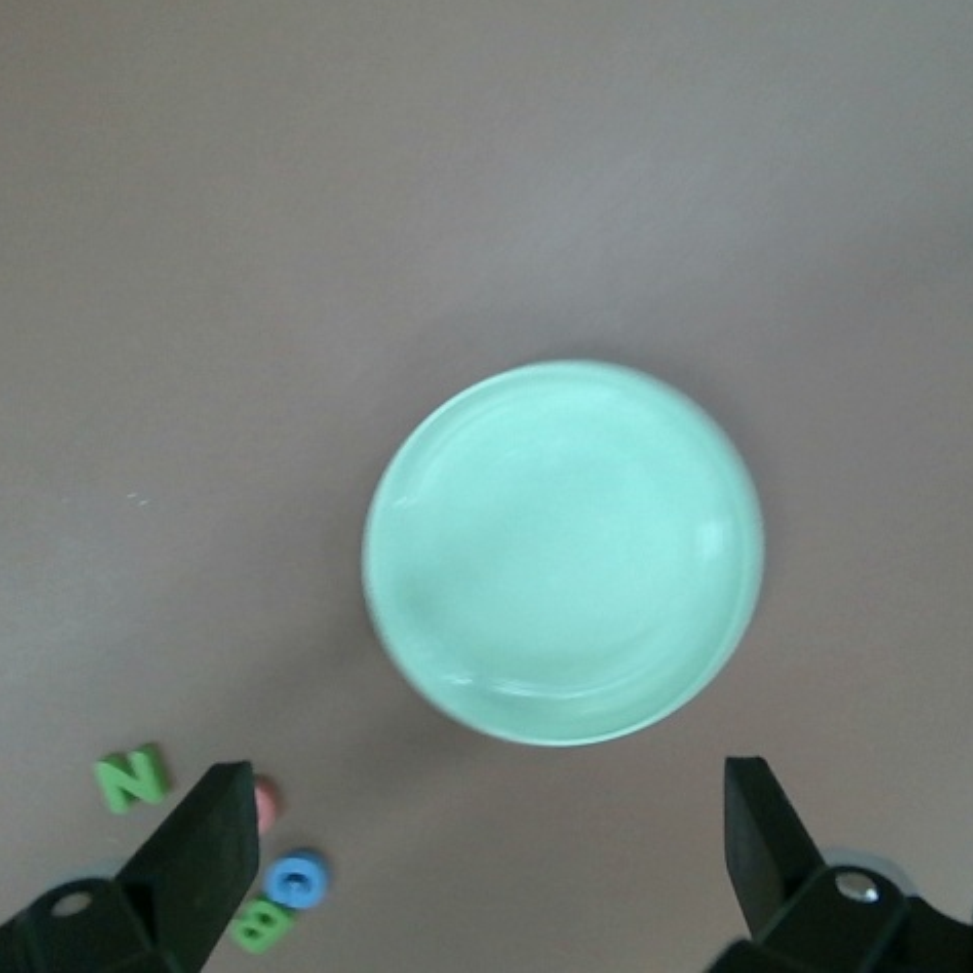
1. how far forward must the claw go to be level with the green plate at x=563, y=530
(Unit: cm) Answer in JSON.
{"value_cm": 26}
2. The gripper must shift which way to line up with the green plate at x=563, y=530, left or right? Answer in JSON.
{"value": "right"}
